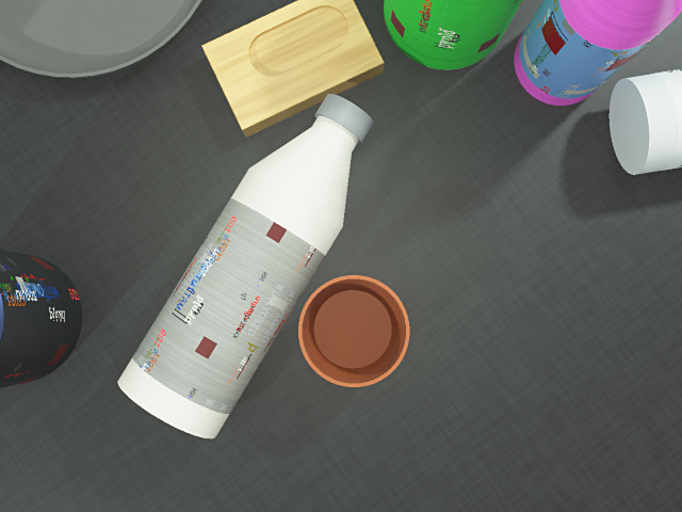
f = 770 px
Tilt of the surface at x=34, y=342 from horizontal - 90°
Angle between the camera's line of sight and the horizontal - 86°
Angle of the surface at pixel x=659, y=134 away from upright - 65°
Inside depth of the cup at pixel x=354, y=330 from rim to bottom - 0.053 m
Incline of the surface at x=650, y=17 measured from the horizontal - 66°
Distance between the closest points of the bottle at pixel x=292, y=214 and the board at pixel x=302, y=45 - 0.009 m
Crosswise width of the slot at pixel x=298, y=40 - 0.027 m
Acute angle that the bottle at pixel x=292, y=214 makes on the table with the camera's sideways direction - 59°
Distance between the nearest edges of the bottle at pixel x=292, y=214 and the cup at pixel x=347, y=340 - 0.007 m
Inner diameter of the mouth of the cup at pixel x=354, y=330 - 0.053 m
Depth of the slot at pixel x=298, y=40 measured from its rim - 0.004 m
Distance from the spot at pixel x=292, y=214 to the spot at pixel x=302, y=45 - 0.114 m
